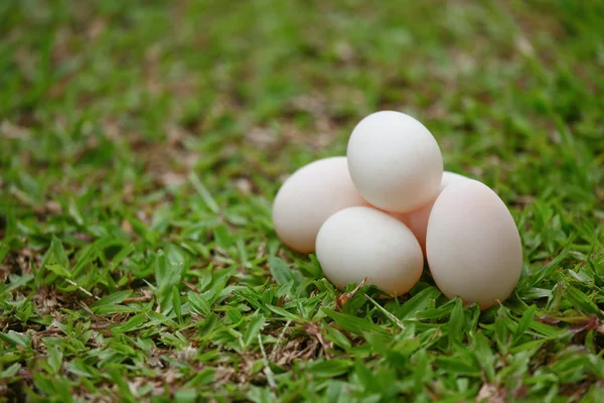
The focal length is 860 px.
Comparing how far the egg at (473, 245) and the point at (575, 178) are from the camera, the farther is the point at (575, 178).
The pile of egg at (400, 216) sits 42.3cm from the camera.
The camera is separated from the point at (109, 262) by 45.9cm.
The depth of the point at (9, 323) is 41.7cm.
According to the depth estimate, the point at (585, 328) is 38.4cm from the camera.
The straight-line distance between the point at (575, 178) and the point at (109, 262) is 26.5cm.
